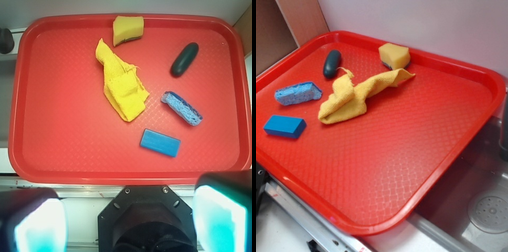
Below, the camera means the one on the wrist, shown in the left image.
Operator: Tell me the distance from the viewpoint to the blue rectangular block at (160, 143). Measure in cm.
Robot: 27.7 centimeters
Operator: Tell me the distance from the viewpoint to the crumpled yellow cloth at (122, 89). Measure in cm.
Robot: 27.6 centimeters
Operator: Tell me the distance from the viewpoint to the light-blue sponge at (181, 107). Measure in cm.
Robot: 27.7 centimeters
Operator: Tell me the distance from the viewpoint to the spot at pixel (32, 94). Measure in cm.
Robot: 30.2 centimeters
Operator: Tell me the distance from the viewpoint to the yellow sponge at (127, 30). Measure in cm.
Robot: 29.5 centimeters
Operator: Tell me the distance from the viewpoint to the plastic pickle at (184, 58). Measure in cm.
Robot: 29.0 centimeters
